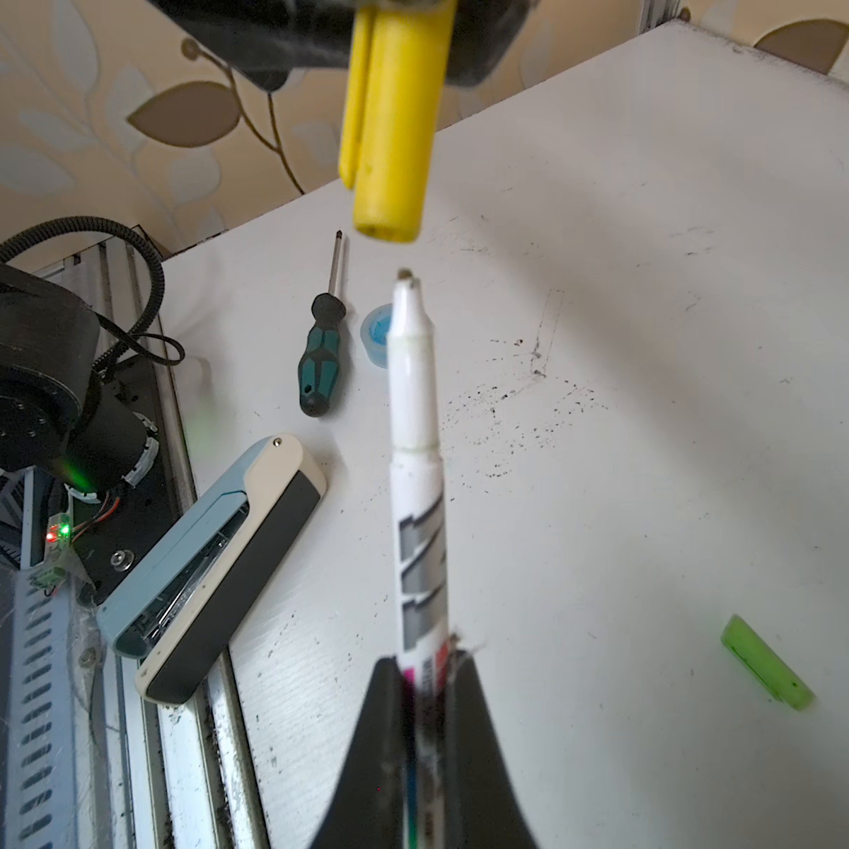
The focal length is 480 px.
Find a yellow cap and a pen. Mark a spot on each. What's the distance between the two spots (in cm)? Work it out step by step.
Yellow cap: pixel (391, 124), depth ~ 7.1 cm
Pen: pixel (416, 442), depth ~ 8.9 cm
Gap across the image ~ 4.6 cm
Depth gap = 8.9 - 7.1 = 1.8 cm
Distance = sqrt(gap across the image**2 + depth gap**2) = sqrt(4.6**2 + 1.8**2) = 4.9 cm
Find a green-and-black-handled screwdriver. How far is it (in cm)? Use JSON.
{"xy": [322, 351], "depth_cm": 36.3}
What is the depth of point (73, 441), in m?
0.302
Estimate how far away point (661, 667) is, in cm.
24.6
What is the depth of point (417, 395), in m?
0.089
